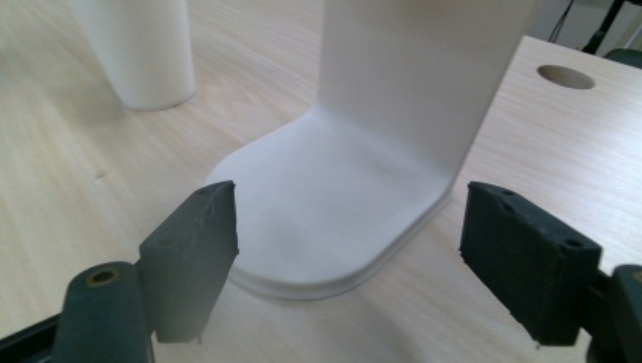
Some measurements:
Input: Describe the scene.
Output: Two dark gripper fingers are open above a light wood-grain tabletop. Between them is a smooth white object with a flat, rounded base and an upright part, and a white cup-like object stands at the upper left. A round hole in the tabletop is visible at the upper right.
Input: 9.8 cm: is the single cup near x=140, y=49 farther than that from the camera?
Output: yes
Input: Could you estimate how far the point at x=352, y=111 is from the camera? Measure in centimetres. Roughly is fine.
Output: Approximately 20 cm.
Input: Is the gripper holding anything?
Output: No, the gripper's fingers are open and empty.
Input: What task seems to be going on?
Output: Possibly reaching for a white object
